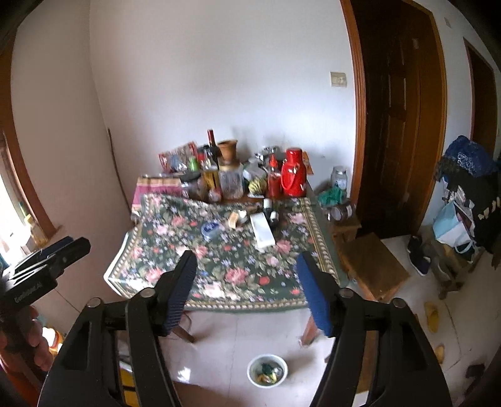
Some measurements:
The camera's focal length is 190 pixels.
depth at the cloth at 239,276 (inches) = 19
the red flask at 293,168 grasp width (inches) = 4
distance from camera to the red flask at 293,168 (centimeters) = 70
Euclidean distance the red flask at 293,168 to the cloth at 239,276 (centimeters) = 43
